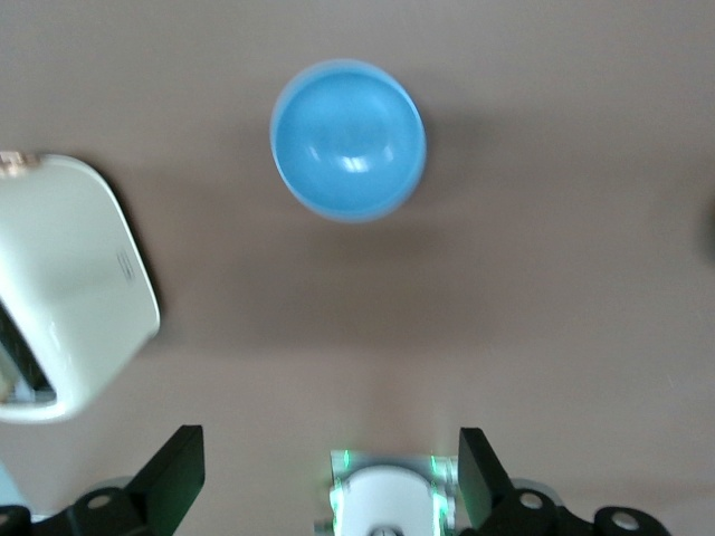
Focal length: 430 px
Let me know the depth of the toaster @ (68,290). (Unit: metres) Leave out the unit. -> 0.393
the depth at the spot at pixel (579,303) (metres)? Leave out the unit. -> 0.493
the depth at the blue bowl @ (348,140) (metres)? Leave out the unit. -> 0.418
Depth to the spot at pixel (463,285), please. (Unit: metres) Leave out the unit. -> 0.494
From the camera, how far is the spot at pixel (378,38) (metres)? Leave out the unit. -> 0.383
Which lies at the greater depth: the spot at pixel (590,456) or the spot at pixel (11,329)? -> spot at pixel (590,456)
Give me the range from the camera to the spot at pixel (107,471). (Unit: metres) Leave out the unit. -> 0.721
